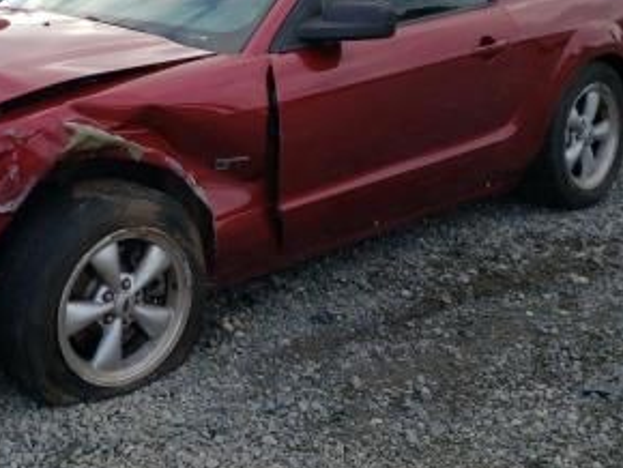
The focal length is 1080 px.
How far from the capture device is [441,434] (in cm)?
331

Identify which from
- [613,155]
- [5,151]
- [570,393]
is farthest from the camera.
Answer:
[613,155]

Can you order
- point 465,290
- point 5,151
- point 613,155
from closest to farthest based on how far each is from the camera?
point 5,151
point 465,290
point 613,155

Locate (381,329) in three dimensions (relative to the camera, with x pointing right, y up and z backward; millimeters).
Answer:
(245, -340, -4007)

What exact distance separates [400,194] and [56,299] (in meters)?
1.65

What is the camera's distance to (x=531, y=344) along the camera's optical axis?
3956 mm

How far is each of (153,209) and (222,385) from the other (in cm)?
63

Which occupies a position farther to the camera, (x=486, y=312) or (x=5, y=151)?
(x=486, y=312)

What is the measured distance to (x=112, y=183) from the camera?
10.7 ft

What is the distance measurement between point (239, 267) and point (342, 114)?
67cm

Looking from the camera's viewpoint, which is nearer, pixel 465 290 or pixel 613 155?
pixel 465 290

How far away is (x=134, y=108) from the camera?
329cm

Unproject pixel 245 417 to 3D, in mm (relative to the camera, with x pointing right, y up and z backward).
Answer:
(-201, -550, -3323)

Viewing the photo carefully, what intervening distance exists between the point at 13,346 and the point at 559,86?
2932 millimetres

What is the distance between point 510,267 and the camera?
184 inches

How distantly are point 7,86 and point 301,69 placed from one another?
1096 mm

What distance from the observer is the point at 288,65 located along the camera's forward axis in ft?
12.2

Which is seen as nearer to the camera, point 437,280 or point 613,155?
point 437,280

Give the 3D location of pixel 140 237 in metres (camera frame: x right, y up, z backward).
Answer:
(-0.52, -0.01, -3.27)

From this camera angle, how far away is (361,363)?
3.73 meters

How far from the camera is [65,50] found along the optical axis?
3.45 m

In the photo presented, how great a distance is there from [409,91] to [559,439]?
1.46 m

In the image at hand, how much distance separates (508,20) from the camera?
4701mm
